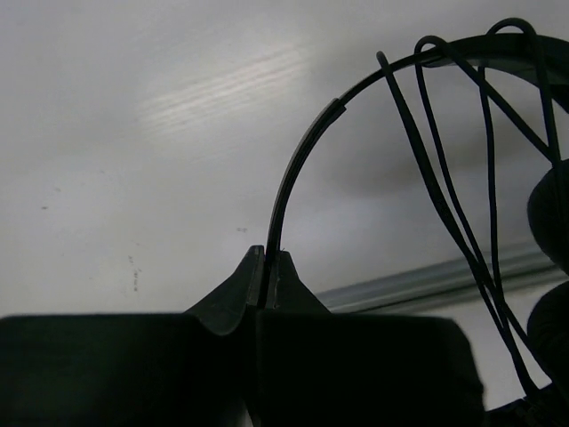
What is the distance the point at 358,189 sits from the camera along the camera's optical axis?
28.8 cm

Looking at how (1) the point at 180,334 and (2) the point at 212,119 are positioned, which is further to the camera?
(2) the point at 212,119

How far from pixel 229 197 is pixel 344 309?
0.501 ft

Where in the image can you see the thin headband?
[298, 156]

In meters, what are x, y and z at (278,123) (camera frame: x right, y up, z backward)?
(-0.005, 0.073, -0.274)

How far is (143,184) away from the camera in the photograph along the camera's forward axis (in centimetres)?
30.5

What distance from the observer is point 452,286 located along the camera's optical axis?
315mm

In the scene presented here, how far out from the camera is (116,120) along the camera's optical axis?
11.24 inches

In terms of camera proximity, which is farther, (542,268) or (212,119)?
(542,268)

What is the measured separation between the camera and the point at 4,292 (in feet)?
1.205

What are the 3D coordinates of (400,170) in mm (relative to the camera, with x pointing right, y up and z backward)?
(93, 37, -279)

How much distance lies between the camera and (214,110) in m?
0.275

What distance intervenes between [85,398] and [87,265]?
364mm

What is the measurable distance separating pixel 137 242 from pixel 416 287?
26.3 centimetres

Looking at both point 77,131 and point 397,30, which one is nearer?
point 397,30

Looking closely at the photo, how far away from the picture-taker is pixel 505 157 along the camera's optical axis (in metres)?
0.267

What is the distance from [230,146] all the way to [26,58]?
175mm

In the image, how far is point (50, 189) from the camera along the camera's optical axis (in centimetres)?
31.6
